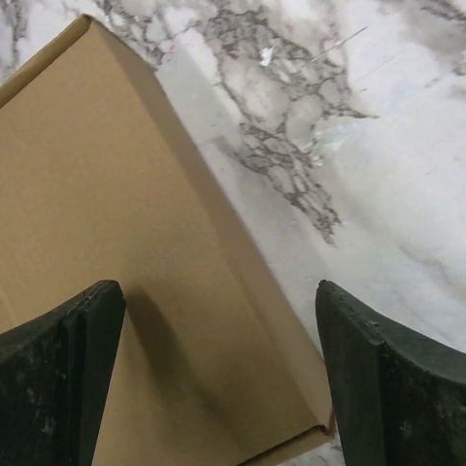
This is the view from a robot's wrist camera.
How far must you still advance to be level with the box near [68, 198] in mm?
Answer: 37 mm
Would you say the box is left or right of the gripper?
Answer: Left
